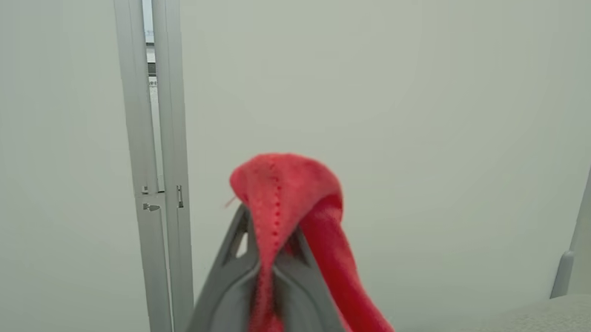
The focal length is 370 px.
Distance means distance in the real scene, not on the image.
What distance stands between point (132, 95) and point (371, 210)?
433 millimetres

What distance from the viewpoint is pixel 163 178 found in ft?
1.65

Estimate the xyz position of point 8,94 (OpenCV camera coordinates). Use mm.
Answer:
(-350, -90, 405)

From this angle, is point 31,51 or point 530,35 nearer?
point 31,51

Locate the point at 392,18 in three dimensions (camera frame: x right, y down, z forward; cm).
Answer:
(14.8, -22.7, 59.2)

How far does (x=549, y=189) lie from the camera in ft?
2.72

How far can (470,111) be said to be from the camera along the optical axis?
69.3cm

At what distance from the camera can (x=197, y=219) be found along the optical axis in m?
0.53

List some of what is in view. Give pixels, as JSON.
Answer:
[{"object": "red cloth", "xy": [286, 181]}]

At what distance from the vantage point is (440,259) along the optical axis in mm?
748

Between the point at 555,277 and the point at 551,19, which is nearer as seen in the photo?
the point at 551,19

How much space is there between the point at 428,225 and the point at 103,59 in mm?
620

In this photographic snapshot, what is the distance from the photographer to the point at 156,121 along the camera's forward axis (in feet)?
1.58

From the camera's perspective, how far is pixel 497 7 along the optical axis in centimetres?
66.8

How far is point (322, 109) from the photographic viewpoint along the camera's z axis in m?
0.57

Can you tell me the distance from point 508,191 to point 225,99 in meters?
0.61

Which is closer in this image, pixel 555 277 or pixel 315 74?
pixel 315 74

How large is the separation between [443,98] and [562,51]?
0.949ft
